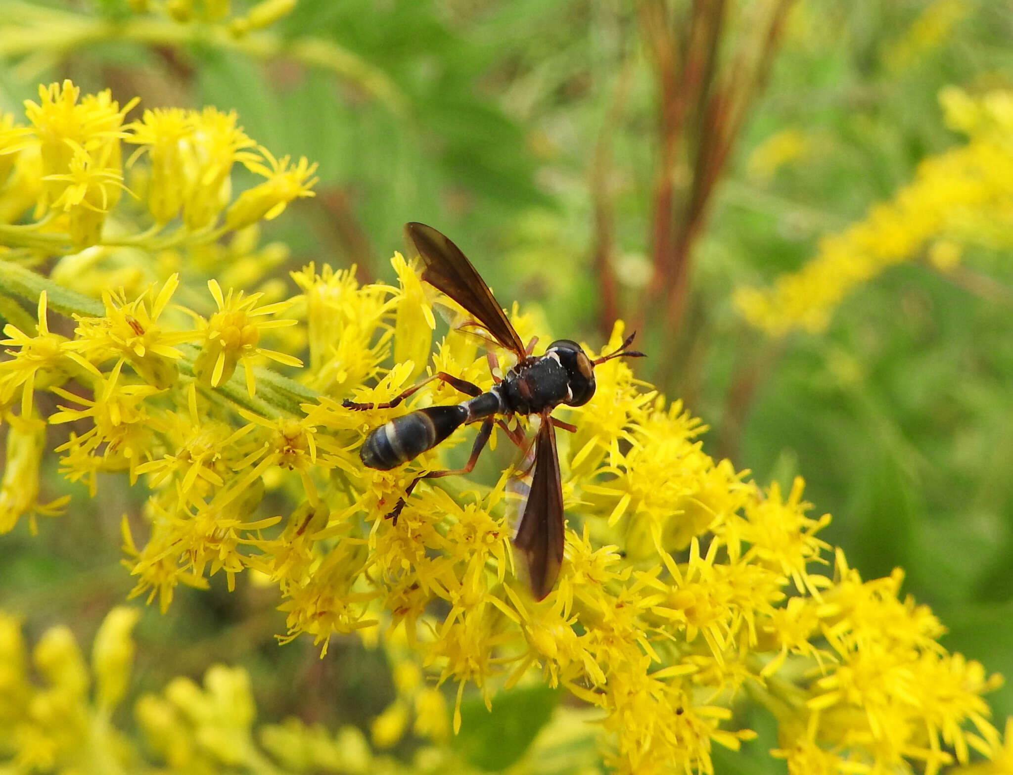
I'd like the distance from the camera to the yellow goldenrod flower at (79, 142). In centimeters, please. 5 centimeters
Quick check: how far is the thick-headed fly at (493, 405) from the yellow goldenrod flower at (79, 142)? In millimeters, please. 21 millimeters
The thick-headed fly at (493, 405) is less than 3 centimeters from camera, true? no
